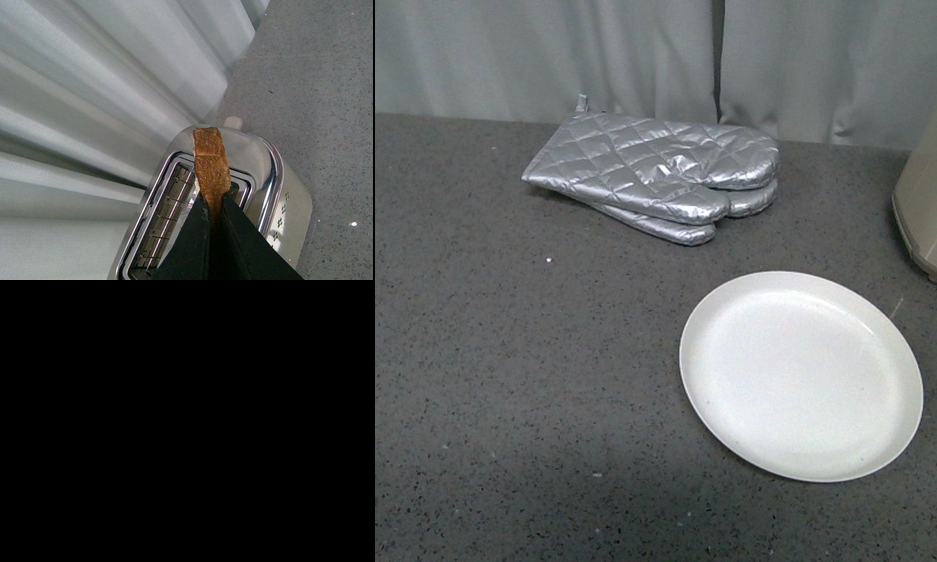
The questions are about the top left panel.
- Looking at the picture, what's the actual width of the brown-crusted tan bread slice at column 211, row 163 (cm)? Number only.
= 1.4
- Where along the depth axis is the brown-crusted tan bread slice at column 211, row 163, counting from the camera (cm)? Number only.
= 9.7
